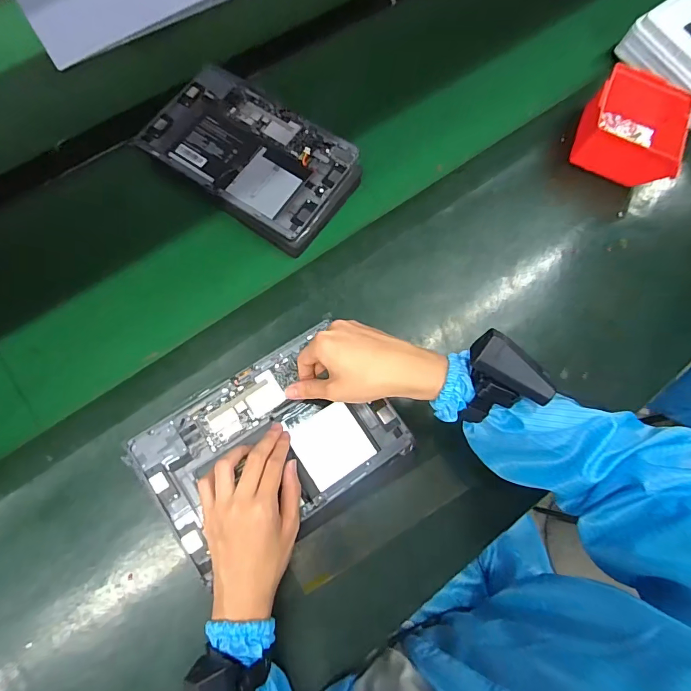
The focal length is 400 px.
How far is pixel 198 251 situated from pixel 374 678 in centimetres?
51.2

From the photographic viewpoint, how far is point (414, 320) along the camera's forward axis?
494 millimetres

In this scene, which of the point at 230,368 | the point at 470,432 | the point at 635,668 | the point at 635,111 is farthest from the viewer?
the point at 635,111

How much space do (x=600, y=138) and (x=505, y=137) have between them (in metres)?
0.143

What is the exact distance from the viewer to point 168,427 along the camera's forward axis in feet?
1.340

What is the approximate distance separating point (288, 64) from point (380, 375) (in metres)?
0.586

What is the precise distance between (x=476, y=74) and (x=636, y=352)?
0.473 m

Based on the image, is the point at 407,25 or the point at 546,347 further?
the point at 407,25

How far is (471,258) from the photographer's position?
0.537 metres

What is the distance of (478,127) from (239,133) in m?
0.354

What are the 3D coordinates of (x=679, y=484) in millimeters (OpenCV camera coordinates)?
(246, 103, 306)

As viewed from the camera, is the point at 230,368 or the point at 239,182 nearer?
the point at 230,368

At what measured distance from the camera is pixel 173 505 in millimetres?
388

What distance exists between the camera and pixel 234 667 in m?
0.307

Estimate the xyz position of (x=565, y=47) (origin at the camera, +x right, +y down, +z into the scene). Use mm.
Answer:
(353, -481, 691)

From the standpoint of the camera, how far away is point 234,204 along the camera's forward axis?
1.674ft

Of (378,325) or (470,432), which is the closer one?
(470,432)

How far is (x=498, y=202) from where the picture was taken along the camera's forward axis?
56.2 centimetres

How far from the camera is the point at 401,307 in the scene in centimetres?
49.5

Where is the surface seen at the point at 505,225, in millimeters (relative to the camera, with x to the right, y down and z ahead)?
(214, -160, 561)

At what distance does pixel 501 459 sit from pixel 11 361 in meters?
0.552

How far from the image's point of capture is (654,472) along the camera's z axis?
31.3 cm

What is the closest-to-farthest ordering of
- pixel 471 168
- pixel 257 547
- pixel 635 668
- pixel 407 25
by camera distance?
pixel 635 668 < pixel 257 547 < pixel 471 168 < pixel 407 25
